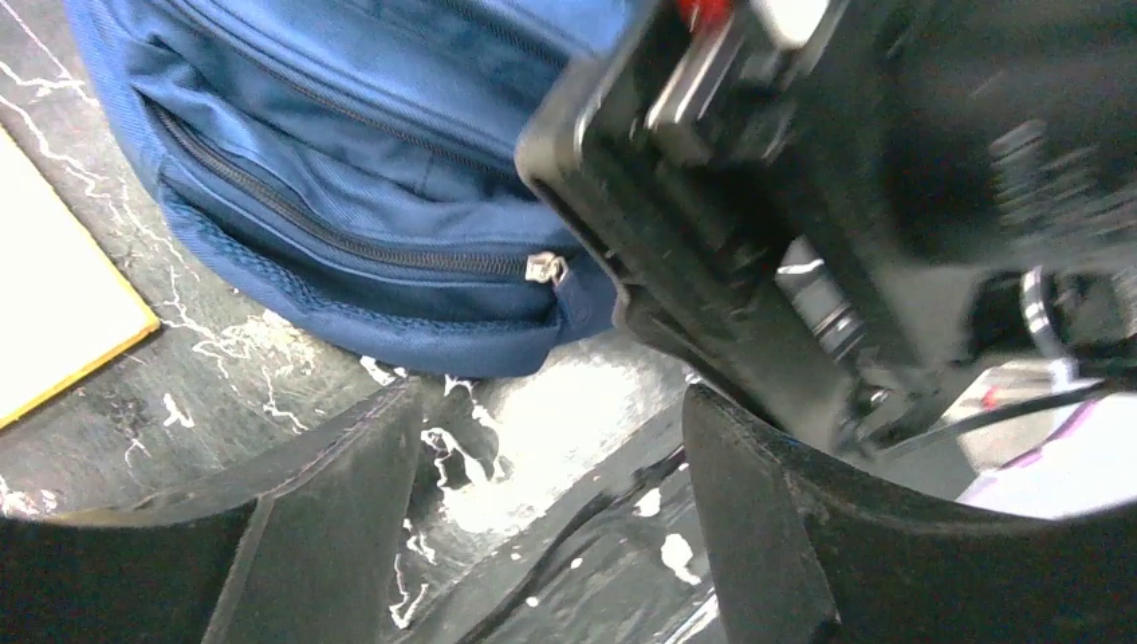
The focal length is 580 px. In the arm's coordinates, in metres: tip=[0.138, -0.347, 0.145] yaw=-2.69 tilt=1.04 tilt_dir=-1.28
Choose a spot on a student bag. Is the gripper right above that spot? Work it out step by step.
Student bag: at (349, 161)
Spot straight below the gripper: (478, 401)
Error right in the image ≈ -0.058 m
Error up in the image ≈ 0.080 m
Image right, in the arm's axes = (cos(yaw), sin(yaw)) = (cos(-2.69), sin(-2.69)) = (-0.900, -0.436)
Image up, in the arm's axes = (-sin(yaw), cos(yaw)) = (0.436, -0.900)
Move = error right × image right + error up × image up = -0.058 × (-0.900, -0.436) + 0.080 × (0.436, -0.900) = (0.087, -0.047) m
Goal = tip + move = (0.138, -0.347) + (0.087, -0.047) = (0.225, -0.394) m
Length of the move = √(0.087² + (-0.047)²) = 0.099 m
Lined up (within 0.02 m)? 0.099 ≥ 0.02, so no
